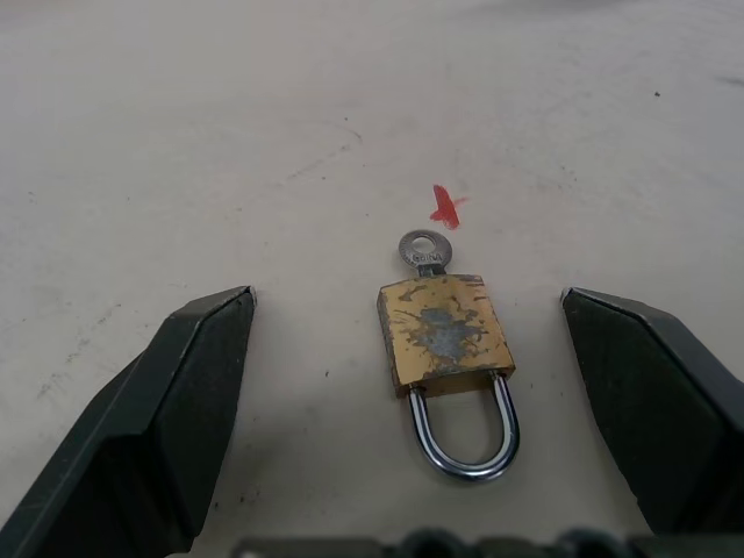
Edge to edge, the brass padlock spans 2.4cm.
